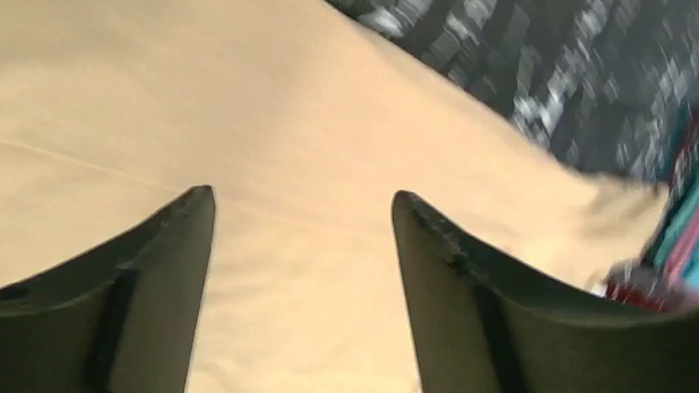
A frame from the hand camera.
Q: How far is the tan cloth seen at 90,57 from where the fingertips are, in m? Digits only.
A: 0.123
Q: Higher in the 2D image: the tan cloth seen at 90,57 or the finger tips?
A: the tan cloth seen at 90,57
